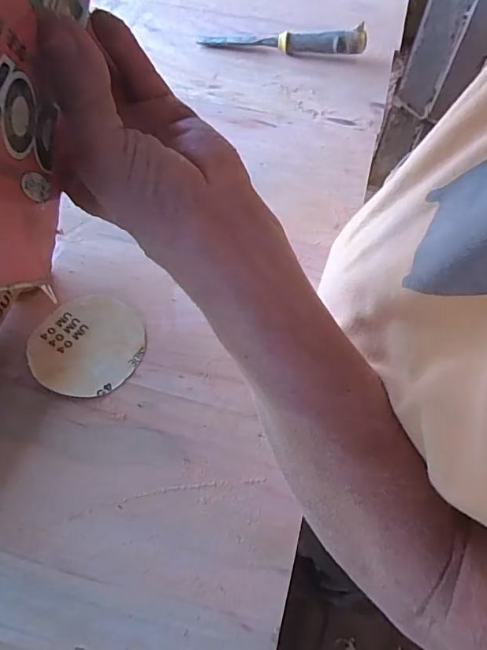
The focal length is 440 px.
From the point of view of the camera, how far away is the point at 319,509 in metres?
0.242

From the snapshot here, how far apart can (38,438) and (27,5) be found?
32.2 centimetres

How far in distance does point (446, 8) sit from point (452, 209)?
53.29 inches

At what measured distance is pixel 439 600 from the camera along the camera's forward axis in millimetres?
208

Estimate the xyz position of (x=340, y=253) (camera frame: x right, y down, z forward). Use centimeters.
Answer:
(7.3, -5.4, 33.2)

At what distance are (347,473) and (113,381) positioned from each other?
256mm

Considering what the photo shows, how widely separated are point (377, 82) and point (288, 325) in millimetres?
569

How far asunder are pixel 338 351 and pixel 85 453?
0.254 metres

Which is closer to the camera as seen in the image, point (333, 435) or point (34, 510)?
point (333, 435)

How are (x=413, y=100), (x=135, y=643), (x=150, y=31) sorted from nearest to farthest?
1. (x=135, y=643)
2. (x=150, y=31)
3. (x=413, y=100)

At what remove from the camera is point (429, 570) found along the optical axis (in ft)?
0.697

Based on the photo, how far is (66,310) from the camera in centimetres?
44.6

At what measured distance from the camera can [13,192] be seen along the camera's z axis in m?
0.217

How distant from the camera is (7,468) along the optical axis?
0.374 meters

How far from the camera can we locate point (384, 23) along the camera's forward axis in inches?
28.24

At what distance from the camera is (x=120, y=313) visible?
448mm

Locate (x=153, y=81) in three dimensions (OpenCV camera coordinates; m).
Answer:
(-0.053, -0.143, 0.258)

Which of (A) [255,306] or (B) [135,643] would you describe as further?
(B) [135,643]

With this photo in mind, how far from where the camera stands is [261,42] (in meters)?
0.671

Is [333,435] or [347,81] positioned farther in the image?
[347,81]

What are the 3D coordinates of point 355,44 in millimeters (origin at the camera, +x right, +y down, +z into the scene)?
(162, -407, 639)

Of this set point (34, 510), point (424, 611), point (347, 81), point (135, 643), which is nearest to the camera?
point (424, 611)

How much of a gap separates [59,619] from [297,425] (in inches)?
9.60
